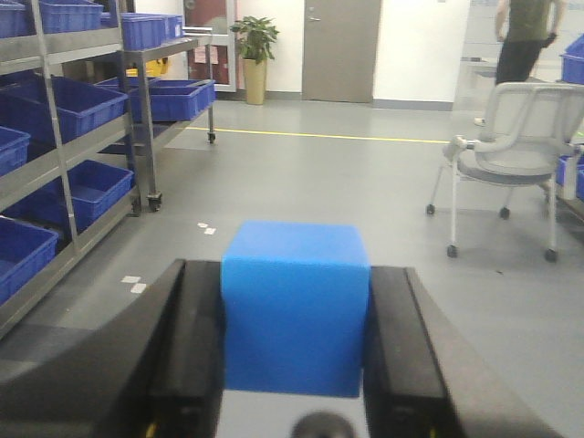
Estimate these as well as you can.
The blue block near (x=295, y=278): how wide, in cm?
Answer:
Somewhere near 3.0cm.
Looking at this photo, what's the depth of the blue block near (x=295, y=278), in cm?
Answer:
Roughly 9.5cm from the viewpoint.
